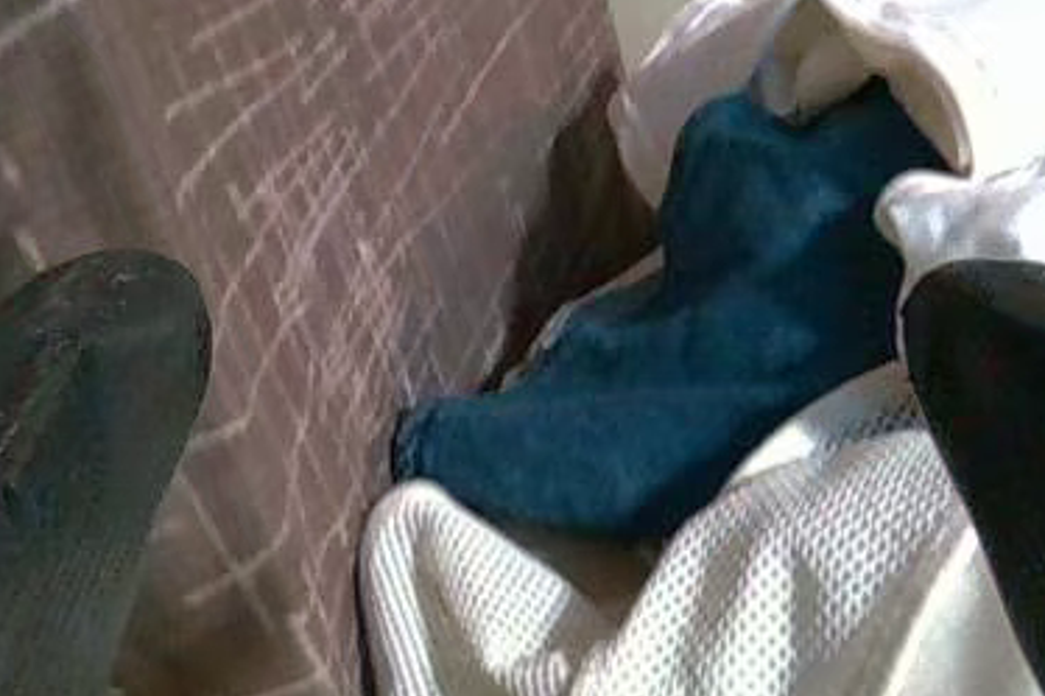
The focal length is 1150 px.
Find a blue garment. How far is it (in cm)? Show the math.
Pixel: (680, 367)
Opposite edges: (519, 521), (903, 119)
Span in pixels = sqrt((903 - 519)^2 + (521 - 119)^2) = 556 px
Physical span: about 13.9 cm
Distance from the camera = focal length * physical span / span in pixels = 1150 * 13.9 / 556 = 28.8 cm
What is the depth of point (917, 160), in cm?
27.5
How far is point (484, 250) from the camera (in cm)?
37.6
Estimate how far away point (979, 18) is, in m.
0.284
